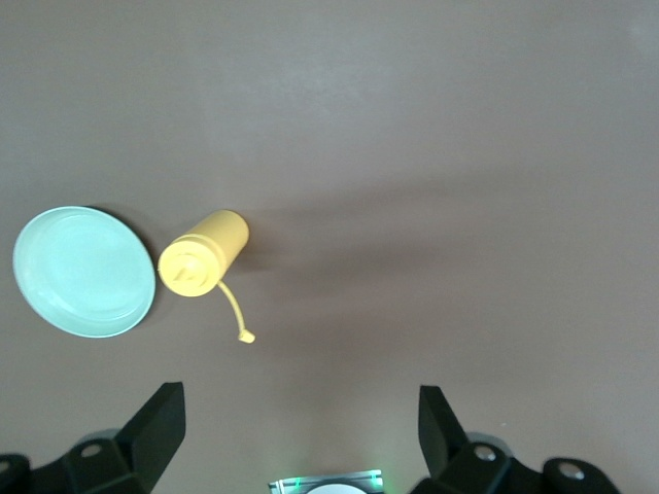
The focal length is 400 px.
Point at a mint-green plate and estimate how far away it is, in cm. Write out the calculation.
Position in the image: (83, 268)
Endpoints: (32, 219), (136, 324)
Apparent size = √((136 - 32)² + (324 - 219)²) = 148 px
Physical size ≈ 19.9 cm
Depth = focal length × physical size / apparent size = 400 × 19.9 / 148 = 53.8 cm
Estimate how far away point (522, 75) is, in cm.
49.9
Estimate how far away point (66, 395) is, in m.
0.651
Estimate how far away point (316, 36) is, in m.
0.491
